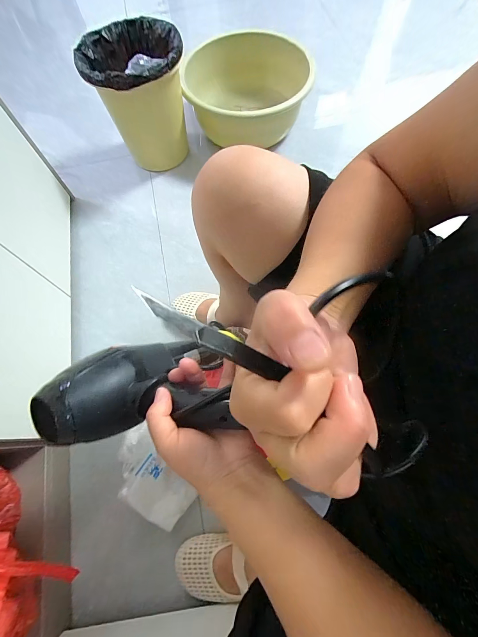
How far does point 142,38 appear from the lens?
2.434 ft

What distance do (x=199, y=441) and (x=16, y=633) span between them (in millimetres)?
470

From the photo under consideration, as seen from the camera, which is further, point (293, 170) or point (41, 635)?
point (41, 635)

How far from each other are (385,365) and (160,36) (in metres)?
0.913

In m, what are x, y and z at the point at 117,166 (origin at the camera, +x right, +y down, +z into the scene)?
(-0.385, -0.480, 0.927)

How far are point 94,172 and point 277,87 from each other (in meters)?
0.707

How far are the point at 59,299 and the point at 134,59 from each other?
61.4 cm

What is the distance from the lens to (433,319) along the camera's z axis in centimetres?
27.0

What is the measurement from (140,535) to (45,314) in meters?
0.579

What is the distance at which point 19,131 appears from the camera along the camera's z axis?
66.7 centimetres

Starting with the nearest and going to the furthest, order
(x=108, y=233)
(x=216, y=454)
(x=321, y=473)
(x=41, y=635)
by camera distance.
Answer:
(x=321, y=473) → (x=216, y=454) → (x=41, y=635) → (x=108, y=233)

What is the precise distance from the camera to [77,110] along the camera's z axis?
3.628ft

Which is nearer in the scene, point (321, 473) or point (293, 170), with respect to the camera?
point (321, 473)

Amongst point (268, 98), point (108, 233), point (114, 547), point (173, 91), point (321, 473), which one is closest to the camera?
point (321, 473)

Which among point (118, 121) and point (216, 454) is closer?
point (216, 454)

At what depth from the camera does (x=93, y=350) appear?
69.1cm

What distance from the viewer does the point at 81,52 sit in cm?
69.4

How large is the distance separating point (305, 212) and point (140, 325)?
530 millimetres

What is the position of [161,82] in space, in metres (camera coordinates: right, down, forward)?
(-0.171, -0.520, 0.646)

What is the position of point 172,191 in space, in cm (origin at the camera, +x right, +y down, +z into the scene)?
(-19.8, -37.7, 86.9)

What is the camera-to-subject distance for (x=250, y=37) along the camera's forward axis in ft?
2.895

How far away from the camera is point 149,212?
2.796ft

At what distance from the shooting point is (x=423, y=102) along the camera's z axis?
1665 millimetres
